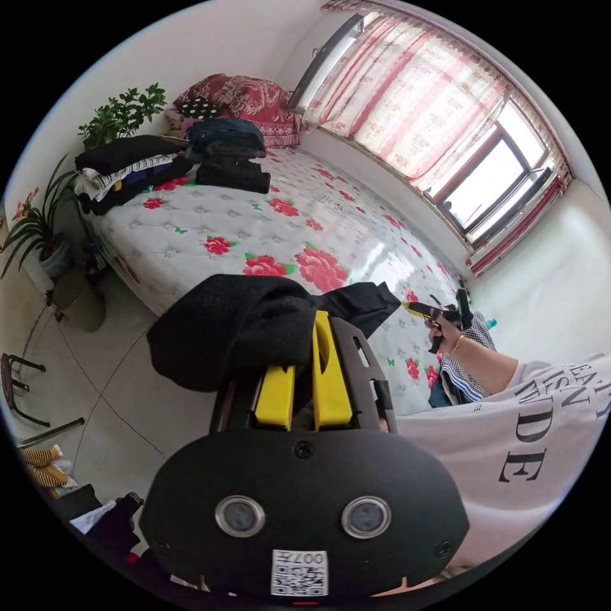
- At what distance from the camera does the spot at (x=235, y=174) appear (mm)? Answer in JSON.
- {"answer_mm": 717}
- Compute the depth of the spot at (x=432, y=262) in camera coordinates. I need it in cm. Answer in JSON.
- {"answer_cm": 172}
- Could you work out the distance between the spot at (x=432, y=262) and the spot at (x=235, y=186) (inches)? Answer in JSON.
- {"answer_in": 81}
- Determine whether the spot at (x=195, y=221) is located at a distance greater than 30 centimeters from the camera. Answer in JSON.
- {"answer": true}
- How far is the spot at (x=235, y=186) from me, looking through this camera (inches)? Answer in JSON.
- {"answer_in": 29}
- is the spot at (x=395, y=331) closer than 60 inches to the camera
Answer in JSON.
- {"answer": true}
